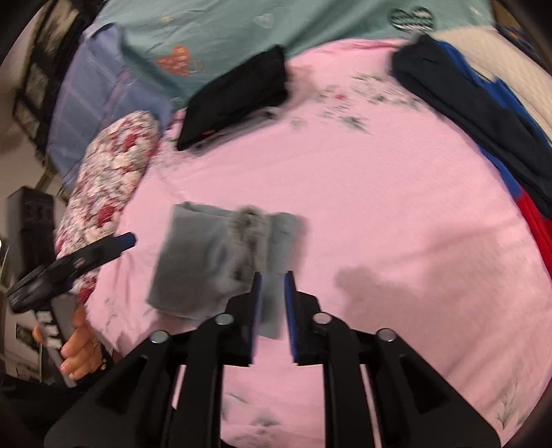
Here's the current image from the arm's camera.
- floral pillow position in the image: 107,186
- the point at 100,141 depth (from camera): 24.5 inches.
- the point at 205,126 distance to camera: 14.8 inches.
